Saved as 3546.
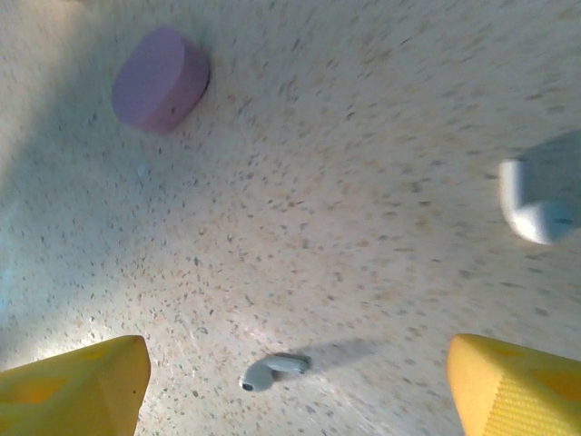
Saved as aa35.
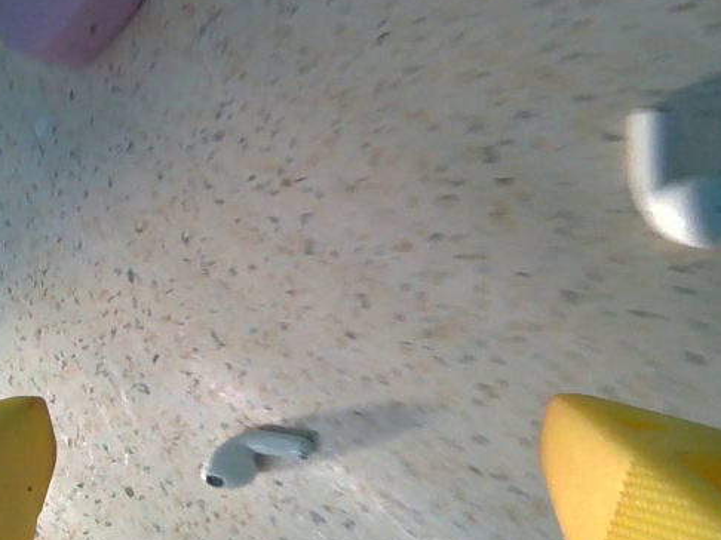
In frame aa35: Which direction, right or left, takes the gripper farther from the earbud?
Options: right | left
left
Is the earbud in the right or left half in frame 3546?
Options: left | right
right
